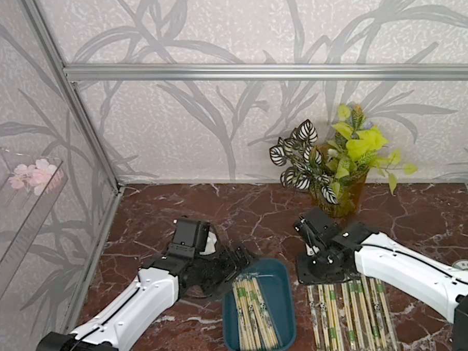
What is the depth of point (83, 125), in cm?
105.4
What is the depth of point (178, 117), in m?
1.086
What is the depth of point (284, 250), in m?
1.067
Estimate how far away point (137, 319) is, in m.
0.522
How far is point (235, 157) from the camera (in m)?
1.205
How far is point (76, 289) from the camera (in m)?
1.041
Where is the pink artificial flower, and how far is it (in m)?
(35, 178), 0.777 m
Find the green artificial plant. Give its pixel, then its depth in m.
(352, 148), 0.979 m
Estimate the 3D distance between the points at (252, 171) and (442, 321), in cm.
70.7
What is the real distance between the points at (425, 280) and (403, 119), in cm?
69.4
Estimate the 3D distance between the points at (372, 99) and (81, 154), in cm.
83.8
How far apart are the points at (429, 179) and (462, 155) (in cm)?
12.6
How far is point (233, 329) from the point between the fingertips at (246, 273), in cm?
15.0
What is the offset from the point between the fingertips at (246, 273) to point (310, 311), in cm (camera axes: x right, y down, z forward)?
15.3, 10.4, 7.0
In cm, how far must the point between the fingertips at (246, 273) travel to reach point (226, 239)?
23.6
